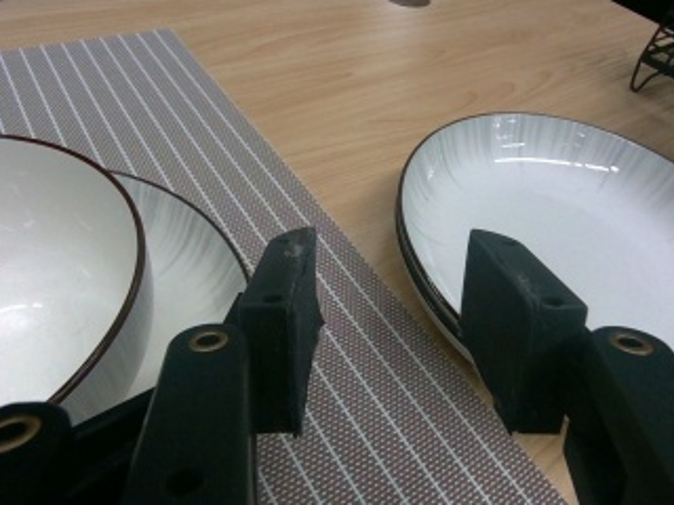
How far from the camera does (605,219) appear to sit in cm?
24.7

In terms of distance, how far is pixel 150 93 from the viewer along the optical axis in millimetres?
297

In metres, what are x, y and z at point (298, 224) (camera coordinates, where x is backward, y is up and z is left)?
(-0.236, 0.015, 0.020)

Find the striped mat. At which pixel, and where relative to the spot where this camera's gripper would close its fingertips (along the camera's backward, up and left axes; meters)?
[367, 411], offset (-0.063, -0.054, 0.001)

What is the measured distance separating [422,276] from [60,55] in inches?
11.73

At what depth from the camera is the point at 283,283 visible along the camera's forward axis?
0.273ft

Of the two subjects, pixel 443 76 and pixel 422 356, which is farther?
pixel 443 76

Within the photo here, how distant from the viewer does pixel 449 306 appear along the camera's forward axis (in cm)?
16.4

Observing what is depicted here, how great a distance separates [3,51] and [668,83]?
52.4cm

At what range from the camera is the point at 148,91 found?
0.977 ft

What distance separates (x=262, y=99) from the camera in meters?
0.307

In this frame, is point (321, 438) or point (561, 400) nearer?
point (561, 400)

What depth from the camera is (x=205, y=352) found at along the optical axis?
0.069m

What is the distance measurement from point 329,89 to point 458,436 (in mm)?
245

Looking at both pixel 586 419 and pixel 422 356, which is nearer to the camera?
pixel 586 419

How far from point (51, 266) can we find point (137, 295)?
7.1 cm

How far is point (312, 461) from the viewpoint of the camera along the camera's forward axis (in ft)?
0.534

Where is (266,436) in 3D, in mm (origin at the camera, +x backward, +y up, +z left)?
(-167, -67, 26)
